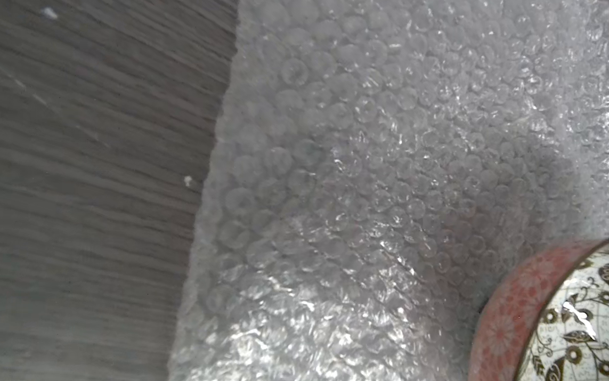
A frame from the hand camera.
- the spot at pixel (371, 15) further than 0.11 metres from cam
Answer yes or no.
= yes
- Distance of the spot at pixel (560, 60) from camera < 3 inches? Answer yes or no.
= no
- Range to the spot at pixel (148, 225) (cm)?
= 12.7
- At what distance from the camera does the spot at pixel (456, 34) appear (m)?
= 0.153
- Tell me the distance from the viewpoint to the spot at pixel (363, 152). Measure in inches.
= 5.6
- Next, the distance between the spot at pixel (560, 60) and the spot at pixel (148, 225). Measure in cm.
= 20.7
